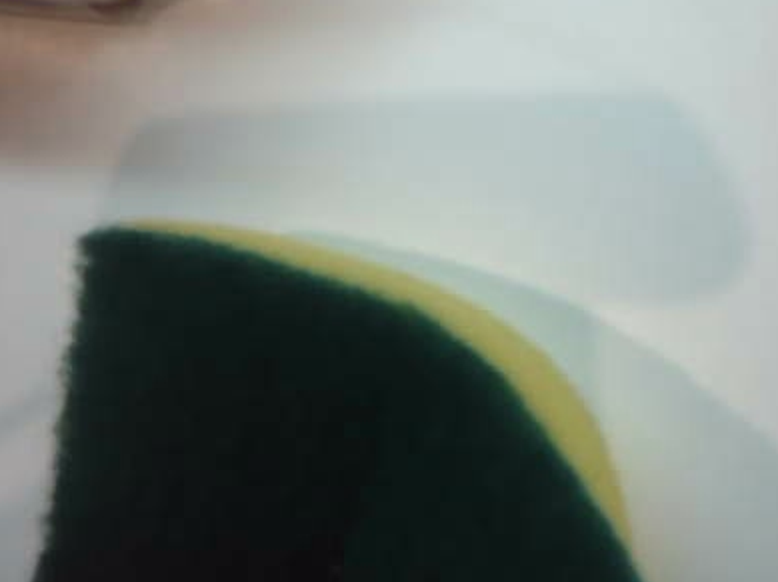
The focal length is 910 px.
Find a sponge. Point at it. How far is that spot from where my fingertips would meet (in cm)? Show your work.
Where the fingertips would meet: at (398, 581), depth ≈ 9.6 cm
Sponge: at (337, 495), depth ≈ 7.6 cm
Ahead = object depth - fingertip depth = 7.6 - 9.6 = -2.0 cm
Right of the fingertips ≈ -0.3 cm
Down from the fingertips ≈ -1.5 cm
Straight-line distance = √(ahead² + right² + down²) = √((-2.0)² + (-0.3)² + (-1.5)²) = 2.5 cm
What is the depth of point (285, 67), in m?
0.12
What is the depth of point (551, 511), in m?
0.07
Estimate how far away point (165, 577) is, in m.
0.08
